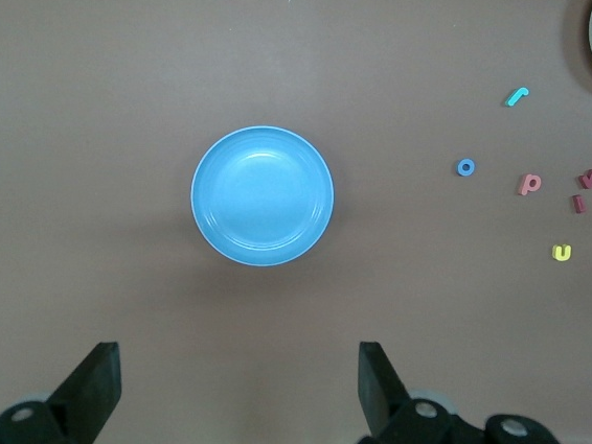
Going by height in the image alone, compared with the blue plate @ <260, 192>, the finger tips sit lower.
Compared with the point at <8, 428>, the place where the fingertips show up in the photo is higher.
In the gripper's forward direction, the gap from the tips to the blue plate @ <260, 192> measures 420 mm.
